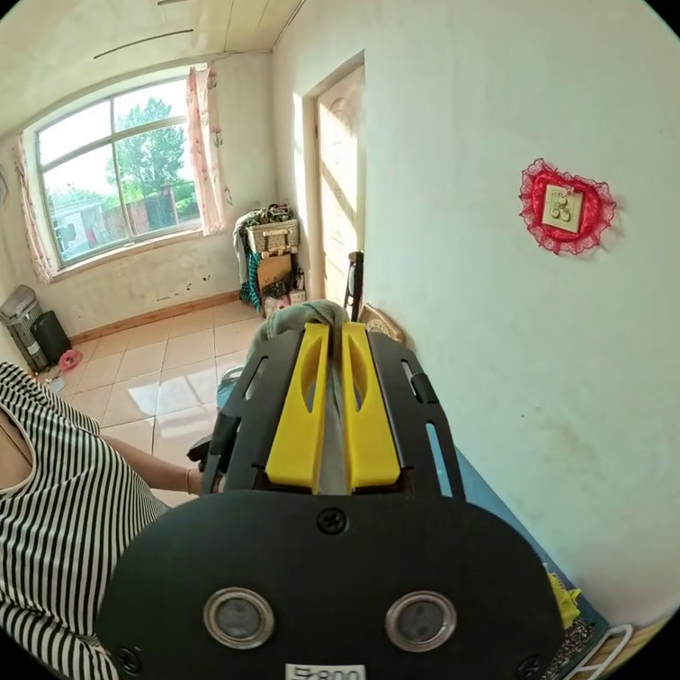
estimated 3D distance, the spot at (192, 390) to the spot at (527, 296):
2.8 m
the spot at (192, 390) z distance from camera:
2.3 m
the spot at (323, 197) distance from lens:
2.2 m
farther target (the spot at (151, 352), the spot at (244, 444)):
the spot at (151, 352)
the spot at (316, 260) depth from viewpoint:
2.6 m
point-to-point distance the spot at (151, 352)–the spot at (316, 260):
2.5 m
nearest pick (the spot at (329, 267), the spot at (527, 296)):
the spot at (527, 296)
distance between the spot at (244, 444) and the spot at (323, 197):
2.6 m
